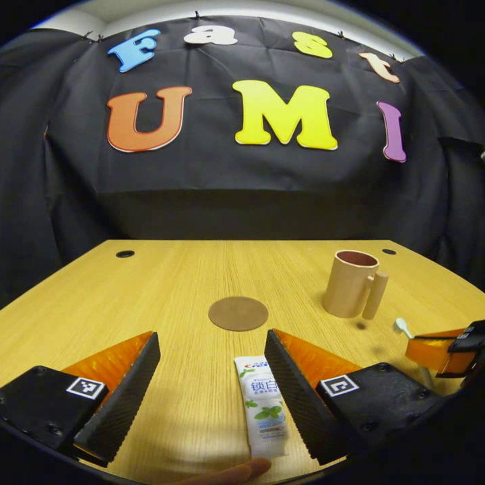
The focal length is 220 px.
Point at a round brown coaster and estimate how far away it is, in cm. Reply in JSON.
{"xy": [237, 313], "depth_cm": 29.7}
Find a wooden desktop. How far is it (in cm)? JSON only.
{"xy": [163, 283], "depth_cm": 39.0}
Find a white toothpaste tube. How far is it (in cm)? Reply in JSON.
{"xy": [261, 404], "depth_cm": 13.8}
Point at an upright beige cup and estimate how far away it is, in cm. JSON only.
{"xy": [351, 283], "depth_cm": 25.2}
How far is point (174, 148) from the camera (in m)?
0.56
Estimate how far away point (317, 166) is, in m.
0.57
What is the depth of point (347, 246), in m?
0.59
